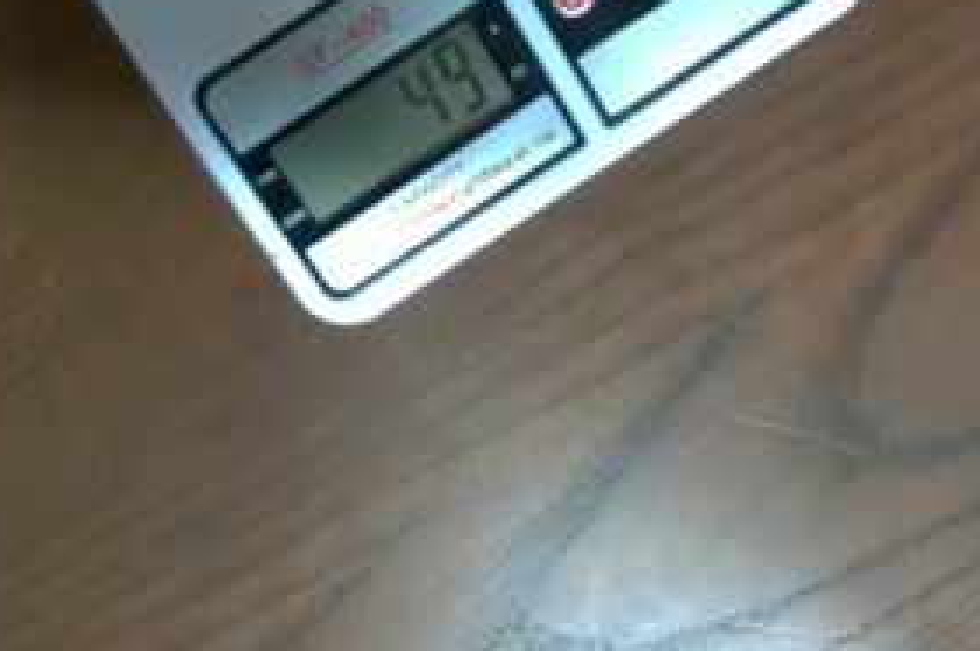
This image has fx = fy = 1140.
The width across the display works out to two centimetres.
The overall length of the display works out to five centimetres.
